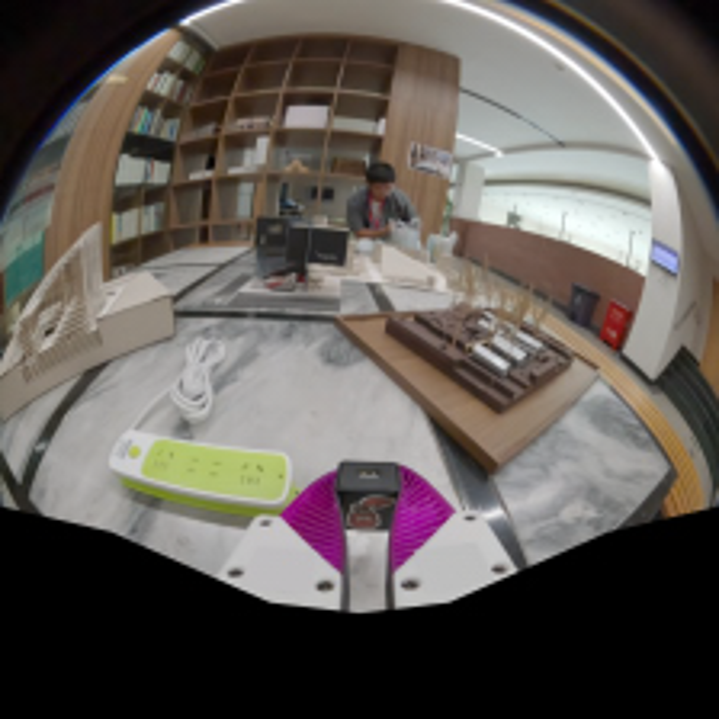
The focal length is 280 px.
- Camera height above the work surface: 24 cm
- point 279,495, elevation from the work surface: 3 cm
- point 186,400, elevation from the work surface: 4 cm
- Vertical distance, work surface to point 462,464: 0 cm
